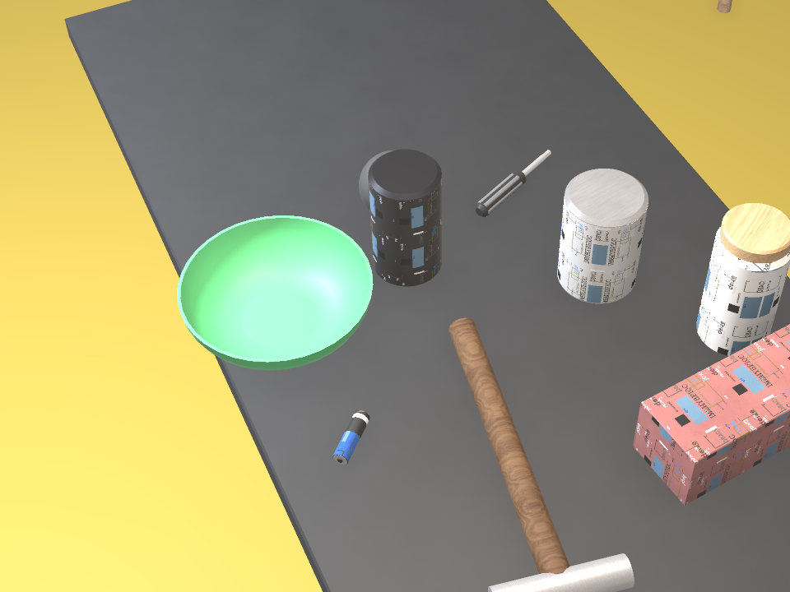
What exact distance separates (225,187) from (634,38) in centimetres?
162.1

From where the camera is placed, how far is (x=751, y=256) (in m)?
1.093

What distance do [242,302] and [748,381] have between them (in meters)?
0.464

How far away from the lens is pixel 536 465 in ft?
3.682

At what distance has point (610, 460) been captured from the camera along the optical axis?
1.124 meters

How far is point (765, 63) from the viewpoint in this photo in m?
2.703

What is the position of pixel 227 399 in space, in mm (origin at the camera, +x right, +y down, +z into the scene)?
(-274, 169, 2179)

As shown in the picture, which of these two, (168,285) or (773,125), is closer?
(168,285)

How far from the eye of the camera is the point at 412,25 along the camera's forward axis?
4.995 ft

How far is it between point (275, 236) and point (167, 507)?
901 mm

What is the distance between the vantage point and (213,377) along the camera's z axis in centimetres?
221.0

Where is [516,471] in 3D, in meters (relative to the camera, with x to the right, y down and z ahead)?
(0.099, 0.144, 1.089)

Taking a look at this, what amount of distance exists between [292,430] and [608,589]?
30.4cm

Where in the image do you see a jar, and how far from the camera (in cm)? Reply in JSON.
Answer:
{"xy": [745, 278], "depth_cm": 111.0}

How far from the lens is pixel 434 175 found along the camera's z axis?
1.182m

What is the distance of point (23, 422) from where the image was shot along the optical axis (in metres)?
2.160

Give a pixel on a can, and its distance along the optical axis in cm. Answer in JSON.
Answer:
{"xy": [601, 235], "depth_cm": 116.5}

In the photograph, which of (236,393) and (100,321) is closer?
(236,393)

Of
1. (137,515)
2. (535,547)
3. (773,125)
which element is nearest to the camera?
(535,547)
